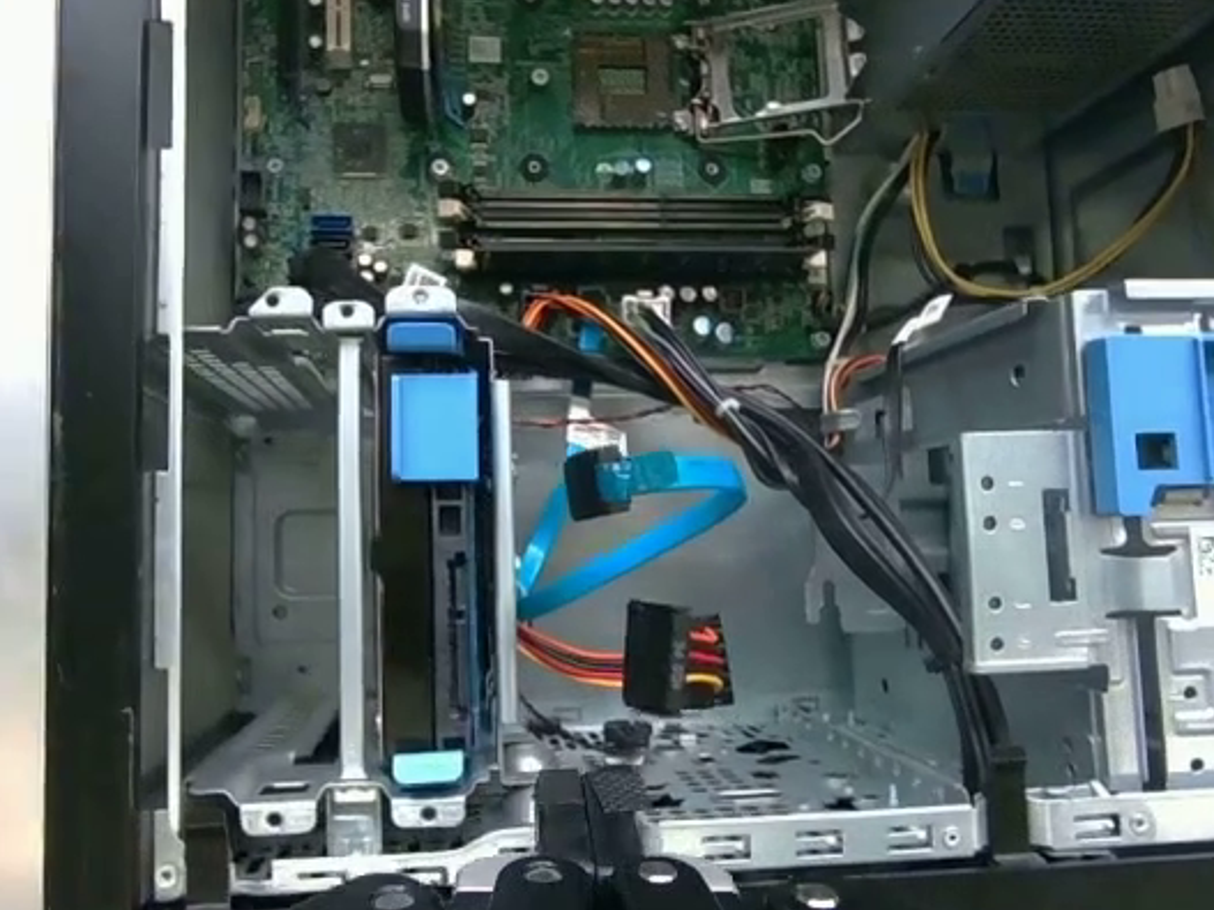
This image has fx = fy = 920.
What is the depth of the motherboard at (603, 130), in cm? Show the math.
Physical size ≈ 24.0 cm
Edge pixels: (240, 130), (830, 130)
Apparent size = 830 − 240 = 590 px
Distance from the camera = focal length × physical size / apparent size = 920 × 24.0 / 590 = 37.4 cm
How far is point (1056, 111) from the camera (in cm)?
36.4
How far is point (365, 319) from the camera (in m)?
0.224
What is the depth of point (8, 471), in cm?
36.9
